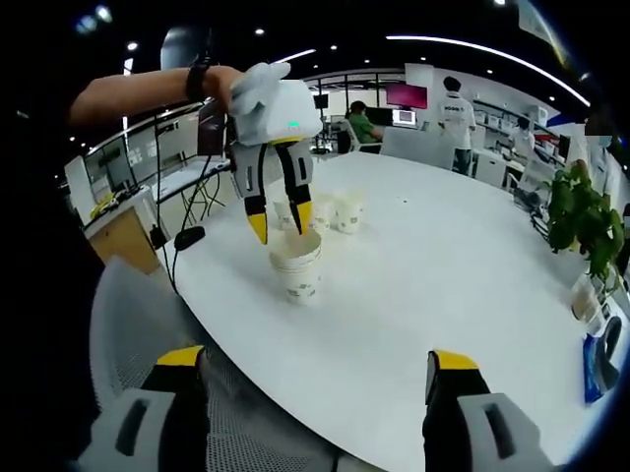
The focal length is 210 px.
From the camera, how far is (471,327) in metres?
0.24

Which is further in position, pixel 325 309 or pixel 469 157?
pixel 469 157

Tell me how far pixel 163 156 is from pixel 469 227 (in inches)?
250.33

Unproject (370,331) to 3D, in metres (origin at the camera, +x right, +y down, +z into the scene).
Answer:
(0.077, 0.118, 0.274)

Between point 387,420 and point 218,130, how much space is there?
78.4 cm

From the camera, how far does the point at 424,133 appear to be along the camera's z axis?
35.20 inches

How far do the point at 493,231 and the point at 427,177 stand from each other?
438 millimetres

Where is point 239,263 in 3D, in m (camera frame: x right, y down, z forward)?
(-0.163, 0.028, 0.416)

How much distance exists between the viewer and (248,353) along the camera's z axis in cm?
25.7

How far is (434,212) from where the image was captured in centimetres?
53.1

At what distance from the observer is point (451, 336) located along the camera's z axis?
24.3 centimetres

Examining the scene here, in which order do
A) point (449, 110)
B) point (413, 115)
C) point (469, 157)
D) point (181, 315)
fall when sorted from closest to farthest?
point (181, 315), point (449, 110), point (469, 157), point (413, 115)

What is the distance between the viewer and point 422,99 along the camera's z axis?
79.30 inches

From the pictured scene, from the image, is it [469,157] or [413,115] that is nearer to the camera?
[469,157]

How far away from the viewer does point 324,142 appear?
4.54 m

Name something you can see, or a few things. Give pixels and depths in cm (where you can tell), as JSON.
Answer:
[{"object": "potted plant", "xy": [576, 211]}, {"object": "round white table", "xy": [443, 265], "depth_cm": 36.0}]

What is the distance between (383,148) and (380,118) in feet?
11.15

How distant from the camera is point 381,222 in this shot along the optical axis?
0.50 meters
